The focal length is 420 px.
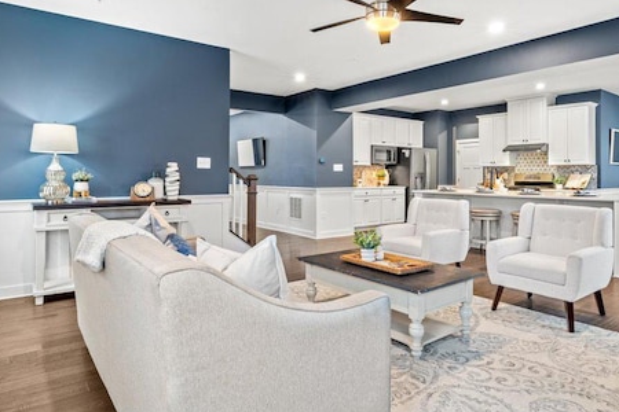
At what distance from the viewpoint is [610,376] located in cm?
243

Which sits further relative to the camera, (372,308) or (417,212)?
(417,212)

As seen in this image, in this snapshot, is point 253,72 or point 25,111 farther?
point 253,72

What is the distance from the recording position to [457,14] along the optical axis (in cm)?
404

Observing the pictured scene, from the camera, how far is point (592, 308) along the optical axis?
11.9 ft

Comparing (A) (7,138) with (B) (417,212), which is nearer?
(A) (7,138)

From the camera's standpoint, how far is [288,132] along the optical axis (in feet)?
27.4

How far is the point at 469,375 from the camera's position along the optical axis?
2.45 m

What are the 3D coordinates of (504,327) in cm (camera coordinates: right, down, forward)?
(148, 92, 318)

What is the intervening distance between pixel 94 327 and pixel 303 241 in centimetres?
530

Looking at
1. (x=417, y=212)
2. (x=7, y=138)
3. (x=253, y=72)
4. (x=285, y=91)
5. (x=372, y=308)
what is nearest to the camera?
(x=372, y=308)

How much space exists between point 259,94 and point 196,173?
3401 millimetres

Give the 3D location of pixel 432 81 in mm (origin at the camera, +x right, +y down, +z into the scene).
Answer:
(1794, -1818, 5913)

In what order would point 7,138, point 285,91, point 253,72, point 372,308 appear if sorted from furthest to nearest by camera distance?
point 285,91 → point 253,72 → point 7,138 → point 372,308

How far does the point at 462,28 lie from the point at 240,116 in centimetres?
642

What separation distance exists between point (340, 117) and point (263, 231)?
8.95 ft

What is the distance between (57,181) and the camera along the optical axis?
158 inches

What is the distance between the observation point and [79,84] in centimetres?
431

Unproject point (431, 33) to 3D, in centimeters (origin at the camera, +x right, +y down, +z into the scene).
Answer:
(137, -195, 454)

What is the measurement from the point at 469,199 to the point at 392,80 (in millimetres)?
2231

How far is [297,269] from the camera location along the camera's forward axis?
516 centimetres

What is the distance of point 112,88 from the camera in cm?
450

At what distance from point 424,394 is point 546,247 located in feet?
7.07
